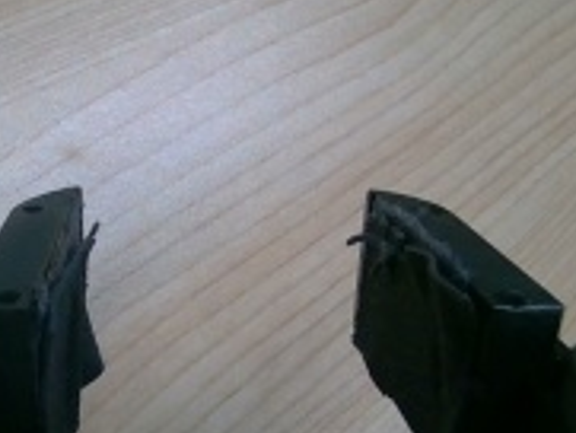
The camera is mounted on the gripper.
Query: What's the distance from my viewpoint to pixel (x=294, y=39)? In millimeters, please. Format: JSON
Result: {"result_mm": 178}
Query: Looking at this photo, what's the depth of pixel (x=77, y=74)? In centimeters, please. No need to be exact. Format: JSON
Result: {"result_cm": 15}
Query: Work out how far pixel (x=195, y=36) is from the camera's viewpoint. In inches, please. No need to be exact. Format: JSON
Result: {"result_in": 6}
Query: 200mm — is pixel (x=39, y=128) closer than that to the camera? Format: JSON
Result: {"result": true}
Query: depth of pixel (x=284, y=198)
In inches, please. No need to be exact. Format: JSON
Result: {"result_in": 6}
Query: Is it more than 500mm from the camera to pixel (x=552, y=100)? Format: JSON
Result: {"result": false}
